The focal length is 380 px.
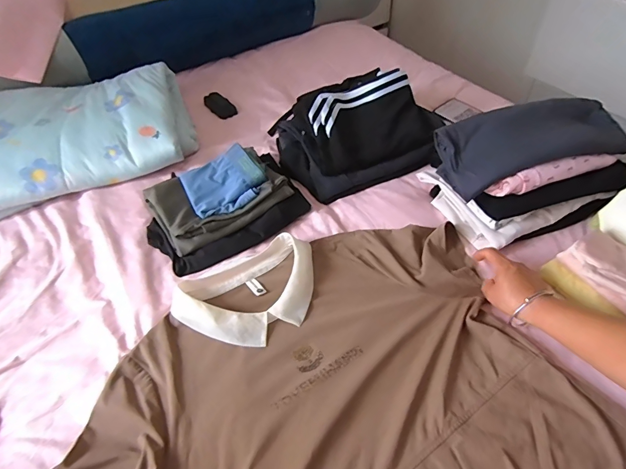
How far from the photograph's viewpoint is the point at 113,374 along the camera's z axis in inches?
21.00

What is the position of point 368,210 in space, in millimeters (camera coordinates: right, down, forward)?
(106, -45, 742)

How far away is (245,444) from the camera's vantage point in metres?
0.466

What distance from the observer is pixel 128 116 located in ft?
2.797

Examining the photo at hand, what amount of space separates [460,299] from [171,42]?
1.068 meters

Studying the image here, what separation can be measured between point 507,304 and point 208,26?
44.00 inches

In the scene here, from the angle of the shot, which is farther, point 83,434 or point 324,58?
point 324,58

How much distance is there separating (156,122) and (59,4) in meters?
0.531

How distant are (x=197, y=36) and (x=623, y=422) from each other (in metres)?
1.300

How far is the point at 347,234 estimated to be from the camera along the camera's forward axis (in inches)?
27.12

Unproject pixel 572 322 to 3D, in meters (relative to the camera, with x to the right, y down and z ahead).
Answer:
(0.312, 0.107, 0.459)

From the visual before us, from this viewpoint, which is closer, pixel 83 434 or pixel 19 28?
pixel 83 434

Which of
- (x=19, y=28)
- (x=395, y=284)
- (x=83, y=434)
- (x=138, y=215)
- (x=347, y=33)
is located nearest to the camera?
(x=83, y=434)

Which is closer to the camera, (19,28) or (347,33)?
(19,28)

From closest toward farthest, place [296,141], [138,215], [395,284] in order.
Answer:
[395,284], [138,215], [296,141]

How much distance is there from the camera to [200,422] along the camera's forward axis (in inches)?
19.16

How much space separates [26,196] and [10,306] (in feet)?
0.848

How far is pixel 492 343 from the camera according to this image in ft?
1.777

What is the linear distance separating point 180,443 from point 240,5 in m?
1.173

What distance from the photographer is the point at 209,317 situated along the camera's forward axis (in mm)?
560

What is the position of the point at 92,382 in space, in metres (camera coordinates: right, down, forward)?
(-0.321, 0.216, 0.545)

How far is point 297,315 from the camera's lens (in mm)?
577

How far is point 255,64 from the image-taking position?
1.188 m
